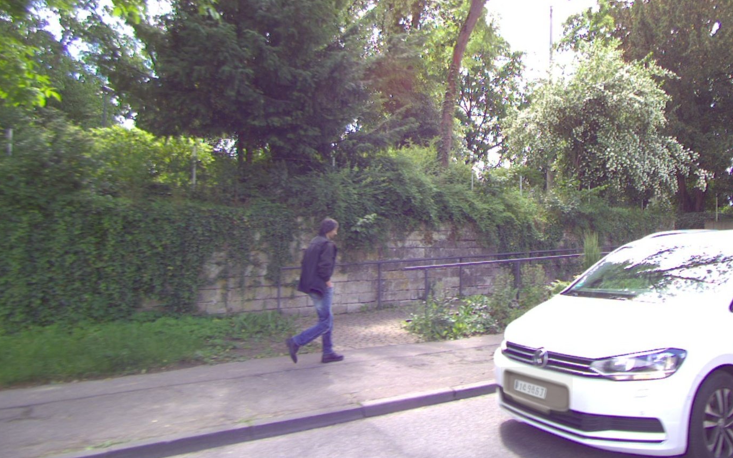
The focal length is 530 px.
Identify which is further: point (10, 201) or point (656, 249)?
point (10, 201)

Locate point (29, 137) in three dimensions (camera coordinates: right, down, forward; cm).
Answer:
(-455, -120, 765)

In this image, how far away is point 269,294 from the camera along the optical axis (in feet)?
30.0

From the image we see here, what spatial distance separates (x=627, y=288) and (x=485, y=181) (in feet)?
27.2

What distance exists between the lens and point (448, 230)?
1095cm

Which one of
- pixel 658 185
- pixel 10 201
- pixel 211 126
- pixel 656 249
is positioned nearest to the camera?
pixel 656 249

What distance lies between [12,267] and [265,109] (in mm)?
3936

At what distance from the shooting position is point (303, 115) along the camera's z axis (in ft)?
29.4

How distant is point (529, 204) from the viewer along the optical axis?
12.2 metres

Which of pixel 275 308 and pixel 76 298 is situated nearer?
pixel 76 298

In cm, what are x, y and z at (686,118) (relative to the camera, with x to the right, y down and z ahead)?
(1038, -346, 1618)

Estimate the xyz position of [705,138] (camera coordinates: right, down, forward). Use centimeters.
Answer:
(1069, -274, 1563)

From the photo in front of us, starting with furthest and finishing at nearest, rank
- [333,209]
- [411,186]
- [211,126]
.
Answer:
1. [211,126]
2. [411,186]
3. [333,209]

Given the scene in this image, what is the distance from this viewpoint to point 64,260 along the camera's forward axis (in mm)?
7672

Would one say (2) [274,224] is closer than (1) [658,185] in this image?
Yes

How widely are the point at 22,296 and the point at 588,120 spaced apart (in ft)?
44.7

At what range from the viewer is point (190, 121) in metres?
10.2

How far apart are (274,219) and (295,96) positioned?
200cm

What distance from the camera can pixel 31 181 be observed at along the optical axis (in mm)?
7588

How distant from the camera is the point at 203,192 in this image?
29.2ft

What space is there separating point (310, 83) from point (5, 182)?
4.40 meters

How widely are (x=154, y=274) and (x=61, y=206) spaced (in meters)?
1.48

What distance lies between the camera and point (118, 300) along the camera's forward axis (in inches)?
310
